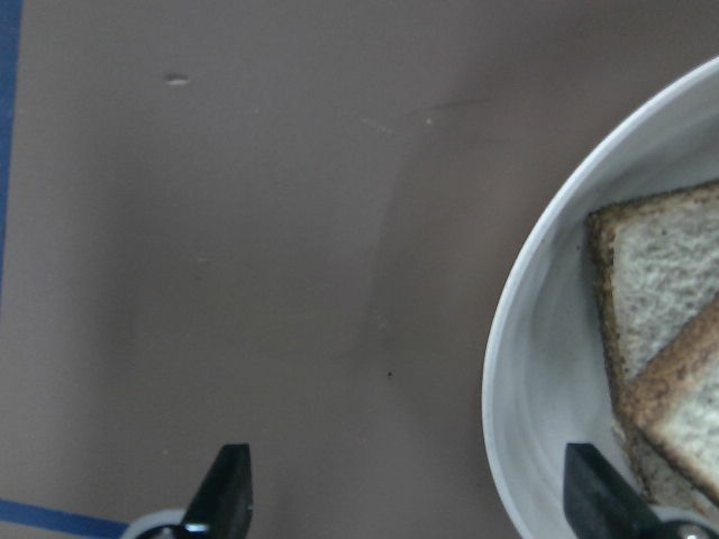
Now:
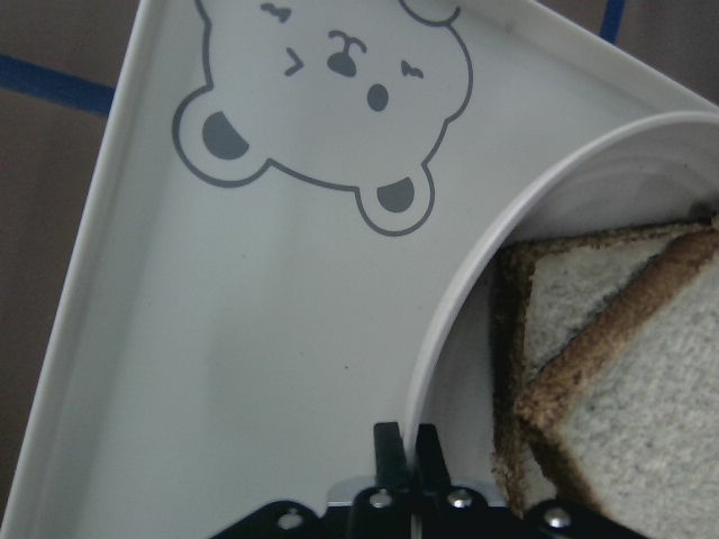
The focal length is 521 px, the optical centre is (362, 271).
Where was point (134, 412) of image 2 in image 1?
out of view
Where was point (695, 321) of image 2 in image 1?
out of view
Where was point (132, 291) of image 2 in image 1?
out of view
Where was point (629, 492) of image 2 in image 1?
out of view
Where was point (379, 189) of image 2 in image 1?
out of view
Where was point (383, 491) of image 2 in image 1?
on the gripper
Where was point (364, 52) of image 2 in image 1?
out of view
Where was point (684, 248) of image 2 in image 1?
out of view
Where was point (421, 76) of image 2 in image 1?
out of view
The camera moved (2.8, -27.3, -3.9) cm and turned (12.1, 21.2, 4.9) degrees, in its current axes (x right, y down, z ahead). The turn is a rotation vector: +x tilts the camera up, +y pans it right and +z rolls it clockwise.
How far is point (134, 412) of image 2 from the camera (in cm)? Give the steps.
In image 1: out of view, so can't triangulate
Estimated depth ≈ 17.9 cm
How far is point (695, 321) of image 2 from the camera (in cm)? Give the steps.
In image 1: out of view, so can't triangulate
Estimated depth ≈ 15.2 cm
